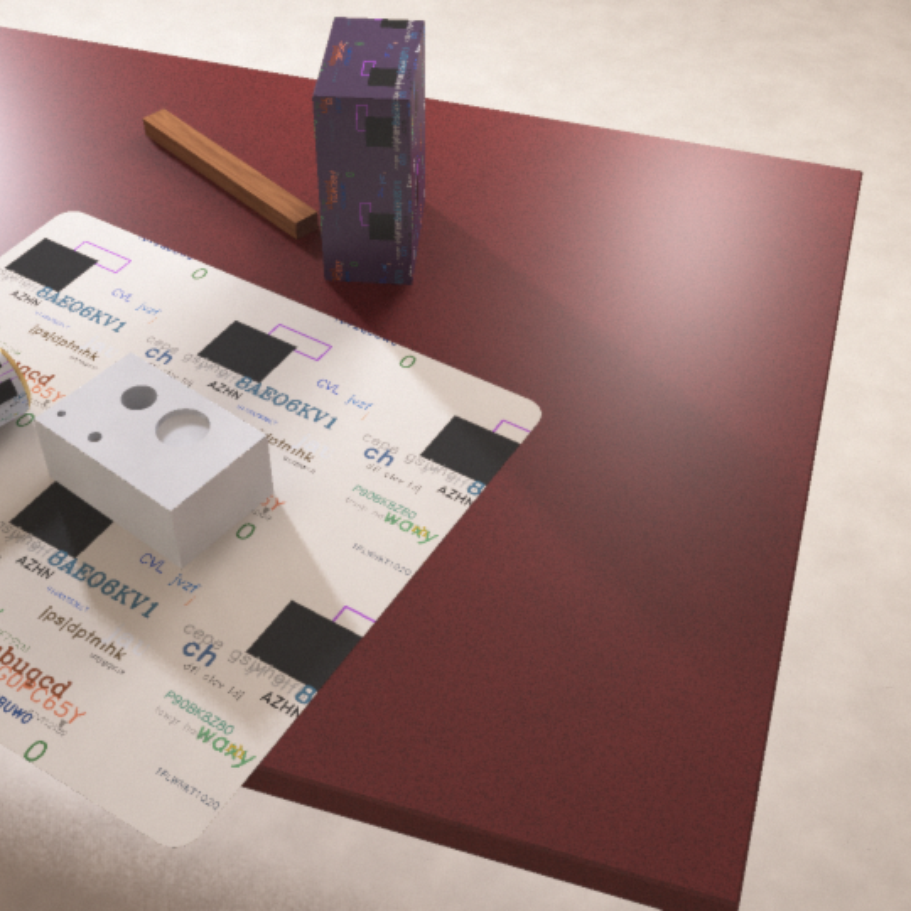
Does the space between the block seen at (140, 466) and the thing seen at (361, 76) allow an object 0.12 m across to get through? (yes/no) yes
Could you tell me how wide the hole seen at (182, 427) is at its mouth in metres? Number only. 0.04
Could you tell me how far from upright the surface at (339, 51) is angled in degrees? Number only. 90
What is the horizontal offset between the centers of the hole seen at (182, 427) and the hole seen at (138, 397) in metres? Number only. 0.04
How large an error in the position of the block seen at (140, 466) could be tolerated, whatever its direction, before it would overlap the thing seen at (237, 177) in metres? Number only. 0.22
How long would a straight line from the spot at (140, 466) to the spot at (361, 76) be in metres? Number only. 0.33
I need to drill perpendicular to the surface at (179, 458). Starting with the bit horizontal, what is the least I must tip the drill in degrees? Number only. 90
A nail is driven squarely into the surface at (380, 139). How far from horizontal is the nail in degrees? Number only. 0
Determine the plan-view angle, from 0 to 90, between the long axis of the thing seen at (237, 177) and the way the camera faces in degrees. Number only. 45
